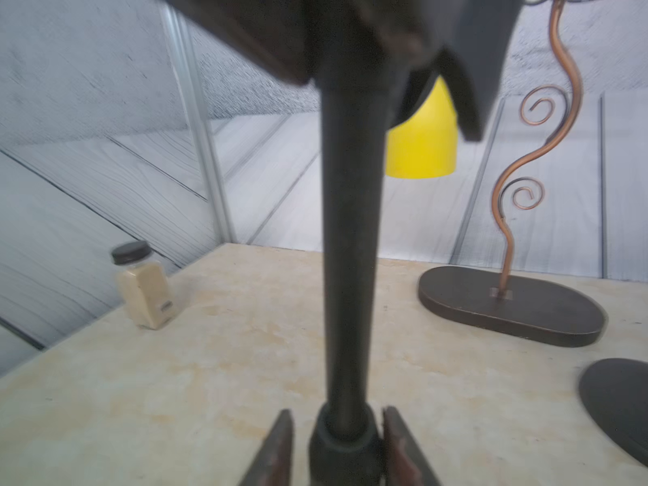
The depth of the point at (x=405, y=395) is 10.0 inches.
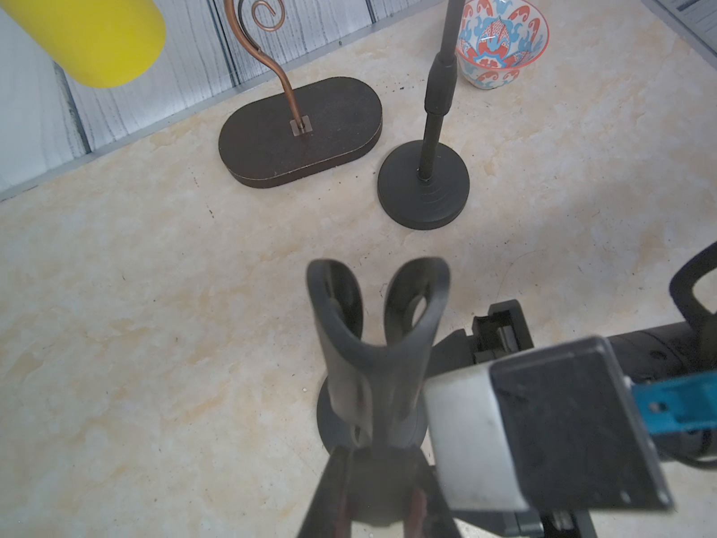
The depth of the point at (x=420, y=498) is 2.6 inches.
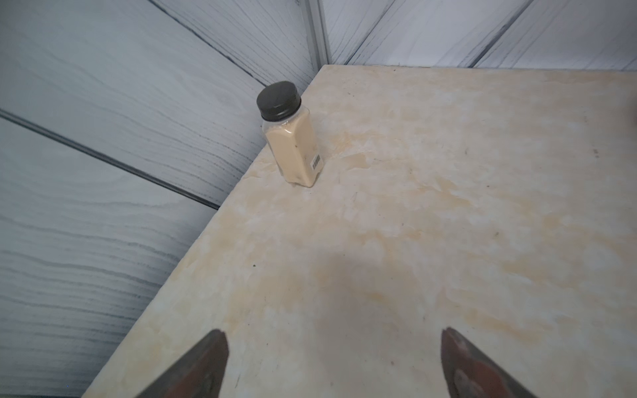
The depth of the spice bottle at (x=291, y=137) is 8.8 inches.
